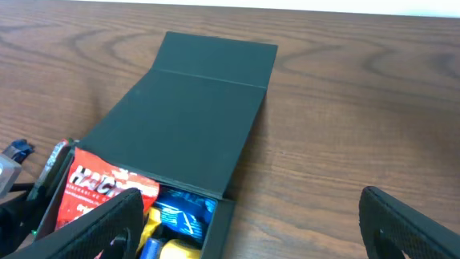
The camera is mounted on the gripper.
In top-left-origin pixel coordinates, is the y of the long snack bar packet near (x=98, y=180) minus the y of the lid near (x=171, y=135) positive or negative?
positive
If the long snack bar packet near (x=98, y=180) and the lid traded places in a tray, with the lid moving to where the long snack bar packet near (x=98, y=180) is, which way in the image would the lid move, left or right?
left
Reading the image from its top edge downward, does the lid come before the long snack bar packet near (x=98, y=180)?
yes
Suppose the lid slid a tiny bit right within the picture. Would its on-screen distance from the long snack bar packet near (x=98, y=180) grow?
yes
